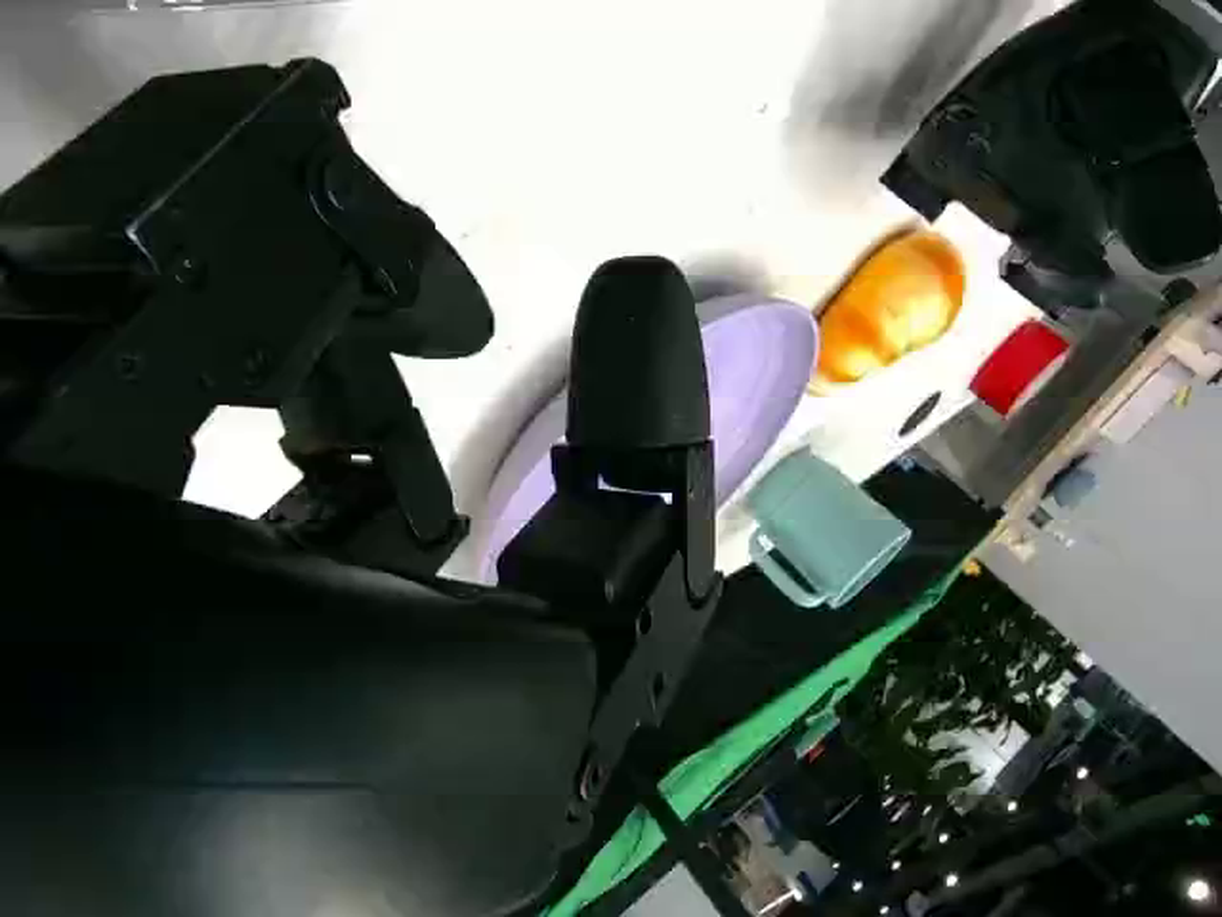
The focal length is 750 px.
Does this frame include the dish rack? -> nope
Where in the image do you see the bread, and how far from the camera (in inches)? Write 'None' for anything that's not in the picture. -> <890, 300>, 14.9 in
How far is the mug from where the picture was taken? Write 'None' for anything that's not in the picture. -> 20.4 in
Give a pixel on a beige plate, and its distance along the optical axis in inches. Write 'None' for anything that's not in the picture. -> None
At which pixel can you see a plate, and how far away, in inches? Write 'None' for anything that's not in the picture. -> <757, 373>, 15.0 in
